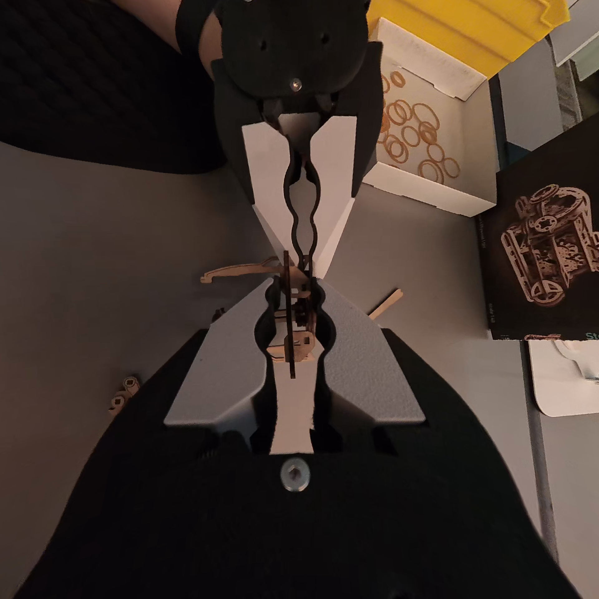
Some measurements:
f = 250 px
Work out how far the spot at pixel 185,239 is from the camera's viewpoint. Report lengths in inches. The spot at pixel 185,239 has a depth from the camera of 8.2 inches.
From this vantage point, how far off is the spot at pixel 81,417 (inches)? The image puts the spot at pixel 81,417 at a depth of 6.6 inches.
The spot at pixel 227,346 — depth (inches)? The camera is separated from the spot at pixel 227,346 by 3.4 inches.
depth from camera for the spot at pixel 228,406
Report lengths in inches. The range from the camera to the spot at pixel 228,406 is 2.6 inches.
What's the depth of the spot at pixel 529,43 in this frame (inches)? The spot at pixel 529,43 appears at a camera distance of 11.7 inches.
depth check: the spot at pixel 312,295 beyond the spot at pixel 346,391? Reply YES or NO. YES.
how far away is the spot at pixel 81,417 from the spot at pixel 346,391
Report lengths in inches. The spot at pixel 81,417 lies at a distance from the spot at pixel 346,391 of about 7.6 inches.
